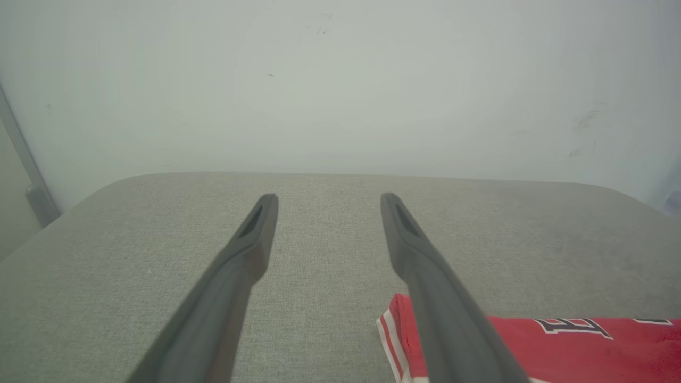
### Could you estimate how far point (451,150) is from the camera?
Point (451,150) sits about 69.2 centimetres away.

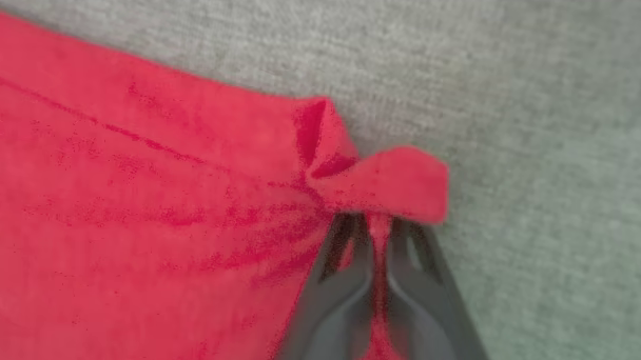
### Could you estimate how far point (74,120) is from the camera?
Point (74,120) sits about 10.2 centimetres away.

